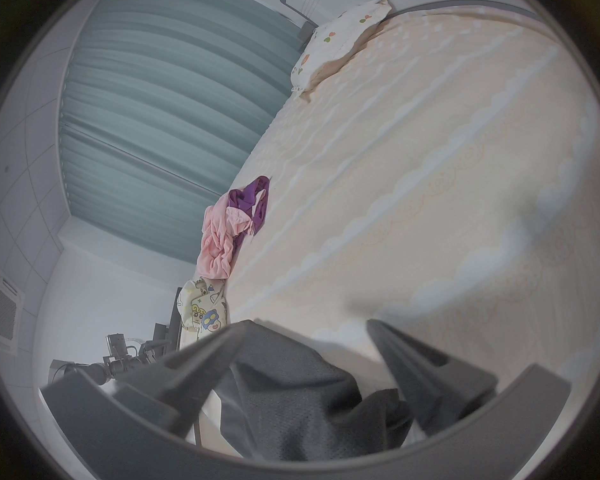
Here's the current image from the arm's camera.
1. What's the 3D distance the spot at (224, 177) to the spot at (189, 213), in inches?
Just about 27.6in.
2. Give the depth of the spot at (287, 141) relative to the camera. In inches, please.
15.6in.
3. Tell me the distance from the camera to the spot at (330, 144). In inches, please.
Maybe 8.6in.
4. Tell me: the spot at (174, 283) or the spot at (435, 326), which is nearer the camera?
the spot at (435, 326)
